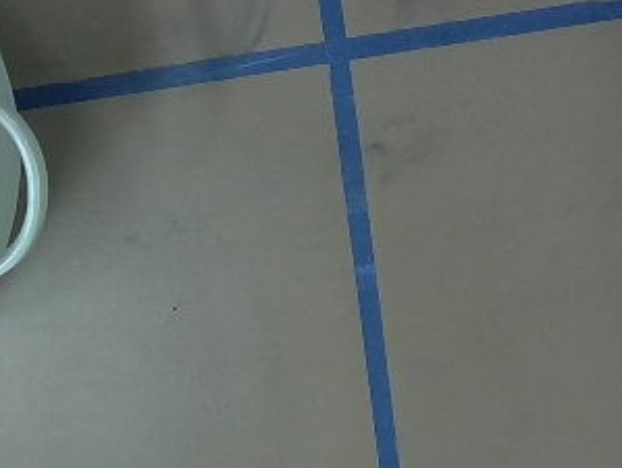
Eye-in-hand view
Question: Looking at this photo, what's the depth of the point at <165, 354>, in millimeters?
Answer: Approximately 461 millimeters.

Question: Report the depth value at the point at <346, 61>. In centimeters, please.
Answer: Approximately 43.1 centimeters.

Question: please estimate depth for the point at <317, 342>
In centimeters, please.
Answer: Its depth is about 46.1 centimeters.

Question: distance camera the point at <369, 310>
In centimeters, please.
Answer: Depth: 45.8 centimeters.

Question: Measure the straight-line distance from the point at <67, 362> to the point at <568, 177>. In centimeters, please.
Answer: It's about 25.1 centimeters.

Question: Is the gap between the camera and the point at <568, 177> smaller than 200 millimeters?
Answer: no

